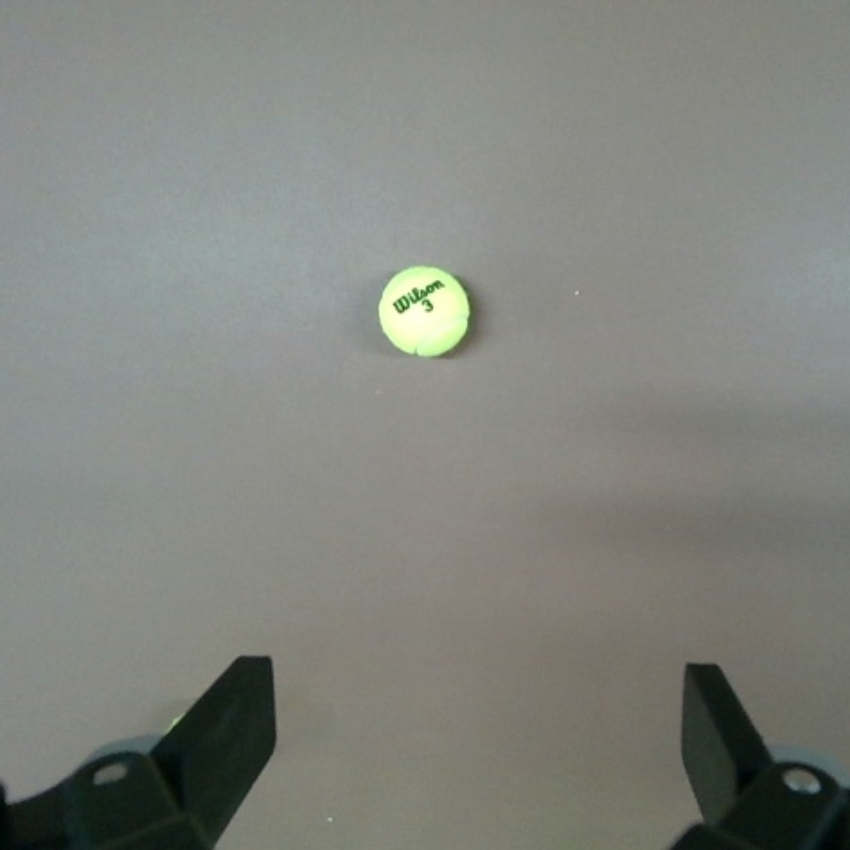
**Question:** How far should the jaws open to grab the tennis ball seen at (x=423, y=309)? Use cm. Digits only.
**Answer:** 6.6

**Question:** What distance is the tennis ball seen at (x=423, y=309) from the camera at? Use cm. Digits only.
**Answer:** 51.2

